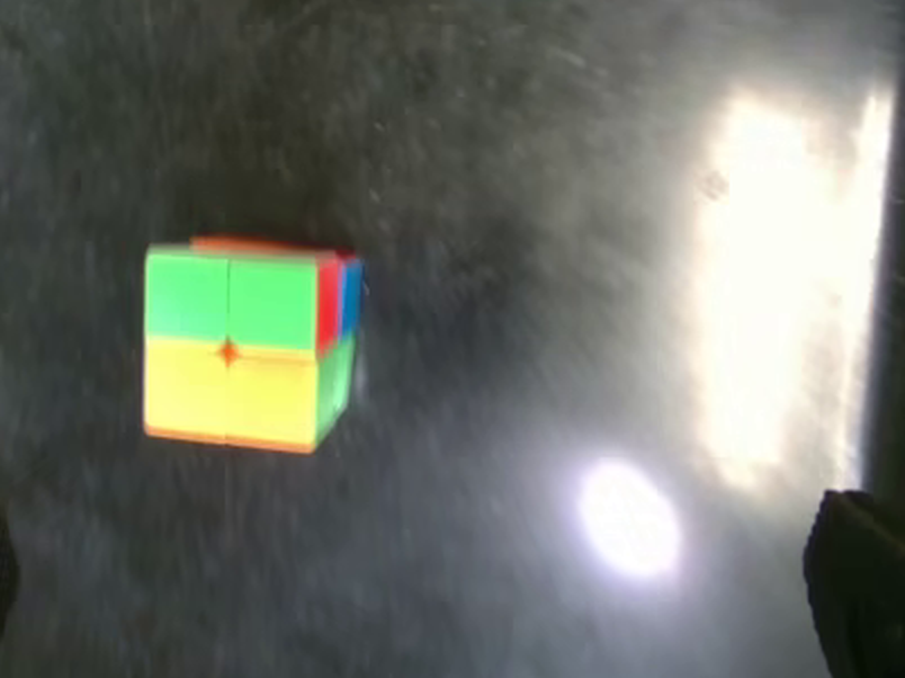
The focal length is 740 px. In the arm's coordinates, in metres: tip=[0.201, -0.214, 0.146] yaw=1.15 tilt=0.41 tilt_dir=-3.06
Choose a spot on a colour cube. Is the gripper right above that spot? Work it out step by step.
Colour cube: pixel (251, 305)
Going straight down, the gripper lands at: (465, 338)
Error right in the image ≈ -0.055 m
Error up in the image ≈ 0.015 m
Image right, in the arm's axes = (cos(yaw), sin(yaw)) = (cos(1.15), sin(1.15)) = (0.408, 0.913)
Image up, in the arm's axes = (-sin(yaw), cos(yaw)) = (-0.913, 0.408)
Move = error right × image right + error up × image up = -0.055 × (0.408, 0.913) + 0.015 × (-0.913, 0.408) = (-0.036, -0.044) m
New position = tip + move = (0.201, -0.214) + (-0.036, -0.044) = (0.165, -0.258) m
Length of the move = √((-0.036)² + (-0.044)²) = 0.057 m
Lined up (within 0.02 m)? 0.057 ≥ 0.02, so no
